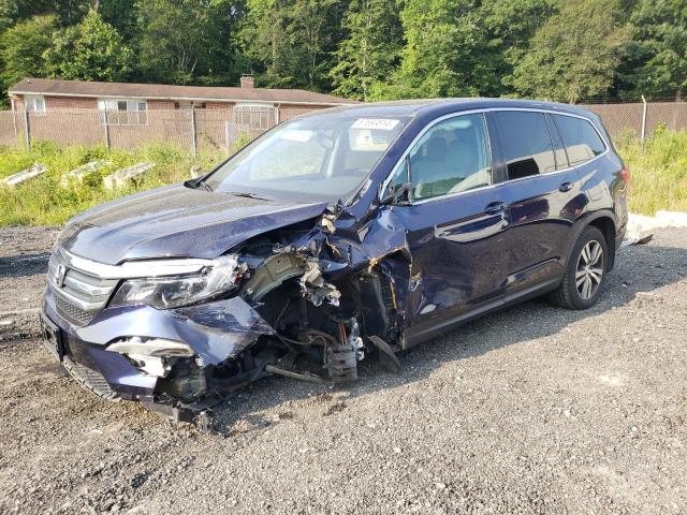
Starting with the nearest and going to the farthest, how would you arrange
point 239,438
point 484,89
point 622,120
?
1. point 239,438
2. point 622,120
3. point 484,89

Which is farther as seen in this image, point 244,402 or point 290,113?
point 290,113

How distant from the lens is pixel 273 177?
4.49m

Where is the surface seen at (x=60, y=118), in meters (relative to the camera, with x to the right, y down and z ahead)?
(-11.03, -5.42, 23.03)

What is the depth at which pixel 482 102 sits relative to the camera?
4.74 m

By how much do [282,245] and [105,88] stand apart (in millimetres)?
33683

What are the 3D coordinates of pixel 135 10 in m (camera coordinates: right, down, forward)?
(-17.58, -20.94, 50.00)

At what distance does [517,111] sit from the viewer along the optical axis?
5.00 m

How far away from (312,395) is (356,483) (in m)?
0.97

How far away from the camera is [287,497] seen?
2812mm

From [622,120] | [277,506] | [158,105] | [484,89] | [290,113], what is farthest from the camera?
[484,89]

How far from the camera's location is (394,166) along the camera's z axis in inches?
157

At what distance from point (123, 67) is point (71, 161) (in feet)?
98.5

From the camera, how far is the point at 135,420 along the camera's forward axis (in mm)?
3482

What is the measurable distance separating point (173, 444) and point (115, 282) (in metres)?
0.94

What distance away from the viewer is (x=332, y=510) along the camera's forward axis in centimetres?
272

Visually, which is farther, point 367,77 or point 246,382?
point 367,77

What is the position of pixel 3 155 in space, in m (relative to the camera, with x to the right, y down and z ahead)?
(-10.18, -3.07, 17.70)

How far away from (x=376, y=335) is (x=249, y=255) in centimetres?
107

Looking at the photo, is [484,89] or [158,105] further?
[484,89]

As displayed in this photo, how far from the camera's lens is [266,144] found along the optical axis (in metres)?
4.98

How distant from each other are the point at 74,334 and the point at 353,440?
1662 millimetres

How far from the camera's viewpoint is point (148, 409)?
3.48m
